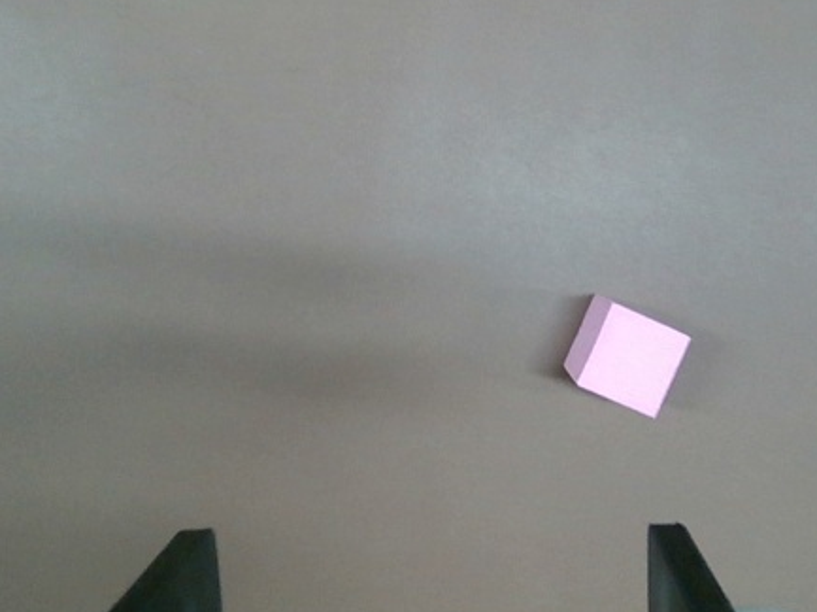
How far off is the pink block from the hand's fingertips in cm? Just the number.
34.3
